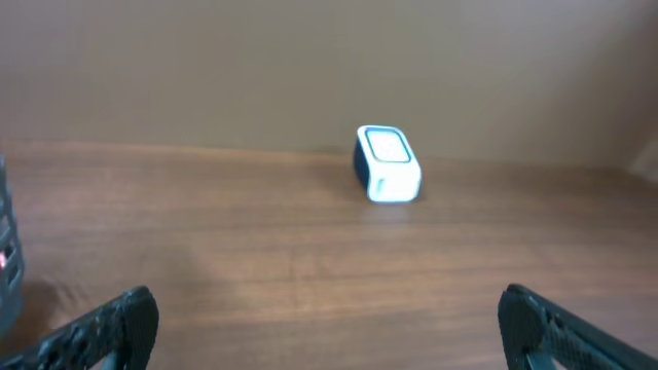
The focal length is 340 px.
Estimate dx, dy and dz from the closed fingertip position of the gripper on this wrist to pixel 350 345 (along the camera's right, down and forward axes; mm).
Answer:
(21, 121, 225)

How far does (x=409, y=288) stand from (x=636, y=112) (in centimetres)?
82.4

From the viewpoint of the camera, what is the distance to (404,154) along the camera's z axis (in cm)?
55.9

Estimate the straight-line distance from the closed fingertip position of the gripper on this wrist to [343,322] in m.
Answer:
0.27

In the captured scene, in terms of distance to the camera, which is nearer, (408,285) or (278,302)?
(278,302)

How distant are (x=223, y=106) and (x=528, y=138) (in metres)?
0.68

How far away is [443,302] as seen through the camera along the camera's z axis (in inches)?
15.20

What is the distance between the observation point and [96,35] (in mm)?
495

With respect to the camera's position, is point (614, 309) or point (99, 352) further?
point (614, 309)

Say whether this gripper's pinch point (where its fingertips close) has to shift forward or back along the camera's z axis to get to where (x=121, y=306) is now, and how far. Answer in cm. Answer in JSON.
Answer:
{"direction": "back", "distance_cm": 1.7}

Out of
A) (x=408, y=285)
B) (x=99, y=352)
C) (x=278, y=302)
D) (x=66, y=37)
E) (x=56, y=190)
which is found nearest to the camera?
(x=99, y=352)

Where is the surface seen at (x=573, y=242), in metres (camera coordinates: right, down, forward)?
(0.398, 0.092, 0.540)

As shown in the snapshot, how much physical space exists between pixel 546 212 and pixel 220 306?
0.58 meters

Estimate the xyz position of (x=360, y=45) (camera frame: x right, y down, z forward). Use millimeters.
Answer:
(54, -247, 586)

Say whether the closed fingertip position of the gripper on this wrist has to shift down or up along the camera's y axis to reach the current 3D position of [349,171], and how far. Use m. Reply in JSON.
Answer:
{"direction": "up", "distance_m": 0.061}

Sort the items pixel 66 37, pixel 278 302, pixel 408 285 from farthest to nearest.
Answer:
1. pixel 66 37
2. pixel 408 285
3. pixel 278 302

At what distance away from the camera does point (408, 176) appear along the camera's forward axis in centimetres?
53.5

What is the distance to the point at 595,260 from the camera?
1.656 ft

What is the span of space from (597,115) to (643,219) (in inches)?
10.58

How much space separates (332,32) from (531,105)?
475 mm

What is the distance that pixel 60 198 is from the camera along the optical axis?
43.5 cm

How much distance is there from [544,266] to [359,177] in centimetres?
31.1

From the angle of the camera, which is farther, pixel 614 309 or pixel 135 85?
pixel 135 85

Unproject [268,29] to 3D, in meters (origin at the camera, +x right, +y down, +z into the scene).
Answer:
(-0.099, -0.255, 0.541)

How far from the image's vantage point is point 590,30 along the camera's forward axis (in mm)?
660

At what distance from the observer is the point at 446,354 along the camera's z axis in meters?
0.33

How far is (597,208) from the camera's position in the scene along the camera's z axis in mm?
658
